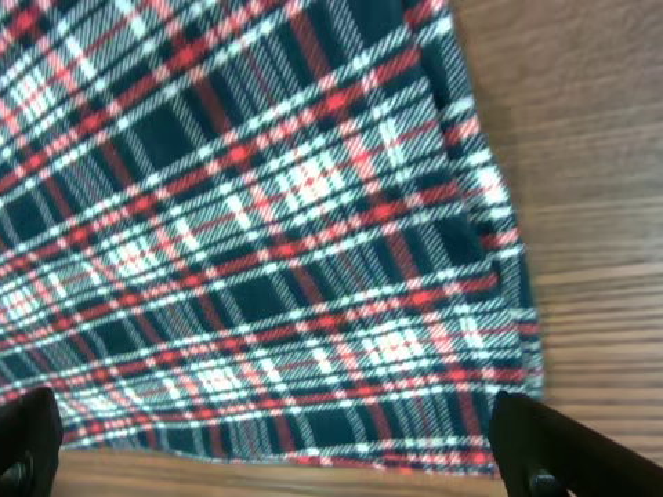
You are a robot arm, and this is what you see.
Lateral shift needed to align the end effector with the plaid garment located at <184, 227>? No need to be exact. 0.04 m to the left
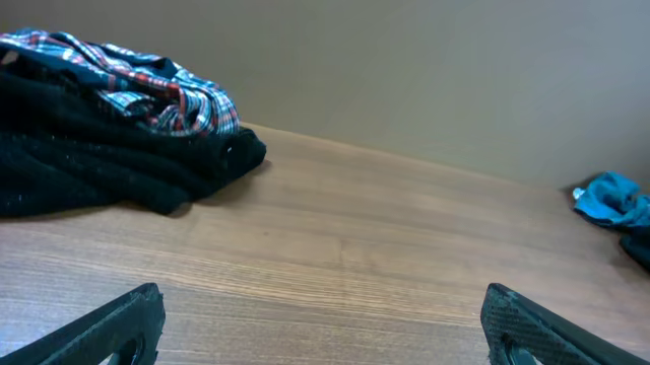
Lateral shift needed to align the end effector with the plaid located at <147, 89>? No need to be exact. 0.19 m to the left
